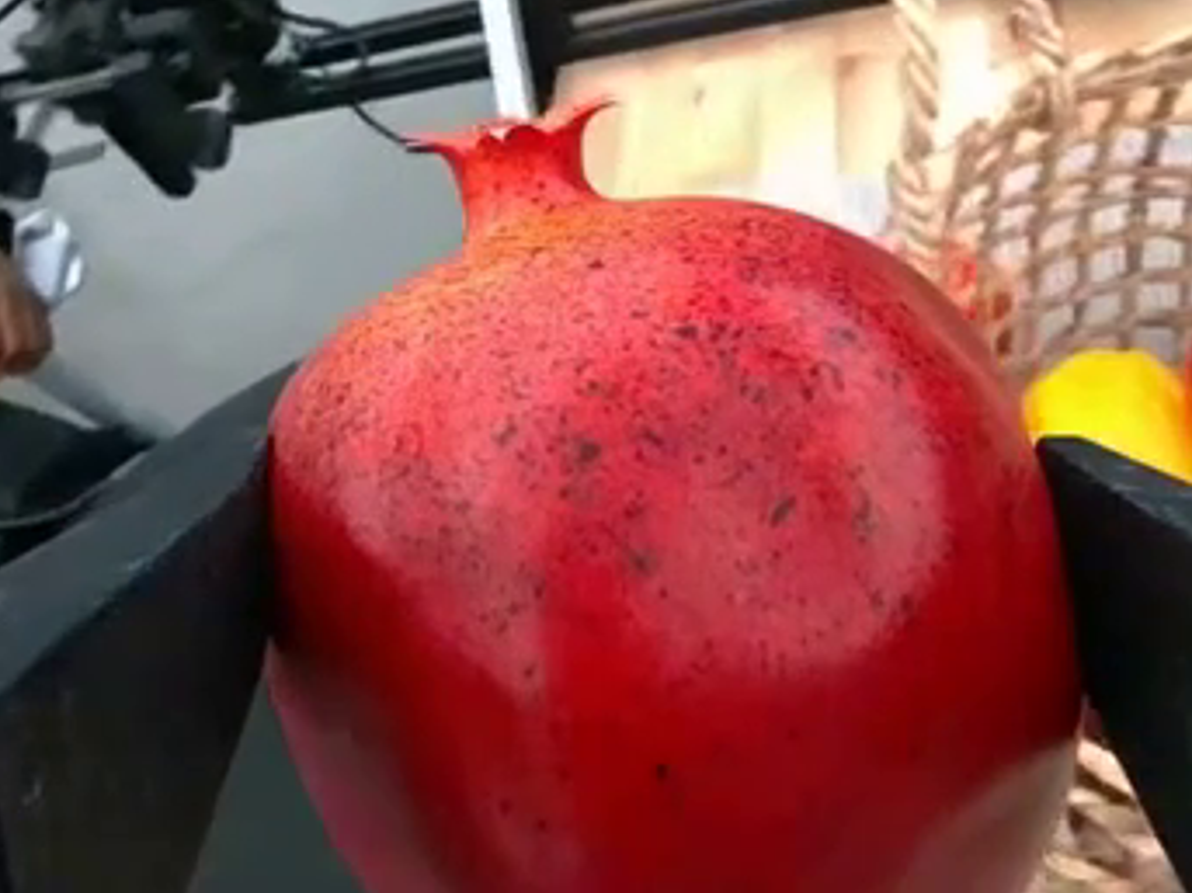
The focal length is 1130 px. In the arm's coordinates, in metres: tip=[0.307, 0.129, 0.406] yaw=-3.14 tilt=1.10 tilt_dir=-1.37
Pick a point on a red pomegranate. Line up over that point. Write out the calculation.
Red pomegranate: pixel (668, 672)
Going straight down, the gripper lands at: (675, 475)
Gap right in the image ≈ 0.003 m
Gap up in the image ≈ -0.026 m
Image right, in the arm's axes = (cos(yaw), sin(yaw)) = (cos(-3.14), sin(-3.14)) = (-1.000, -0.002)
Image up, in the arm's axes = (-sin(yaw), cos(yaw)) = (0.002, -1.000)
Move = gap right × image right + gap up × image up = 0.003 × (-1.000, -0.002) + (-0.026) × (0.002, -1.000) = (-0.003, 0.026) m
Goal = tip + move = (0.307, 0.129) + (-0.003, 0.026) = (0.304, 0.155) m
Distance to move = √((-0.003)² + 0.026²) = 0.026 m
Lined up before the move (within 0.02 m)? 0.026 ≥ 0.02, so no
